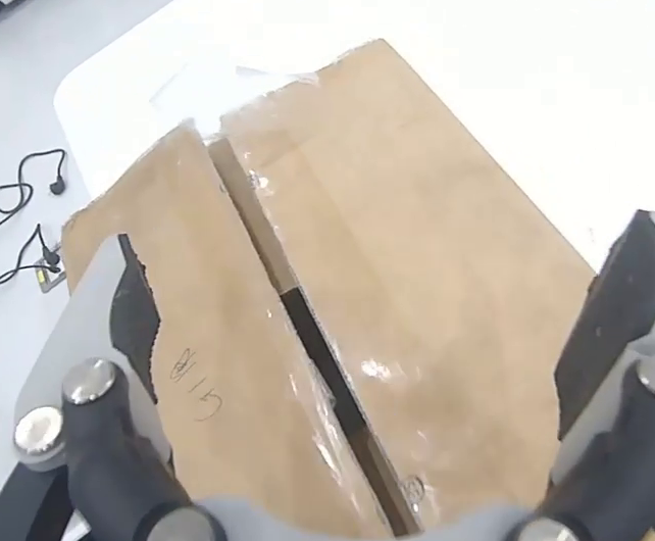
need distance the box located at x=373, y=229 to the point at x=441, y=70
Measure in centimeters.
Taking depth into account, the box located at x=373, y=229 and the point at x=441, y=70 are 30.6 centimeters apart.
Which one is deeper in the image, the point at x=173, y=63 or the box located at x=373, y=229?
Of the box located at x=373, y=229 and the point at x=173, y=63, the more distant from the viewpoint is the point at x=173, y=63.
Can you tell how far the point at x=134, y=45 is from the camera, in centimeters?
From where the picture was taken, the point at x=134, y=45 is about 63.6 centimeters away.
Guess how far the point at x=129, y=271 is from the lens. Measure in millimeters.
Seen from the camera, the point at x=129, y=271 lies at a depth of 107 millimeters.
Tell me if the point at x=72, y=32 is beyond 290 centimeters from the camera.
no
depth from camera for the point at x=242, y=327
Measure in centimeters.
Seen from the camera, the point at x=242, y=327 lies at a depth of 23.9 centimeters.
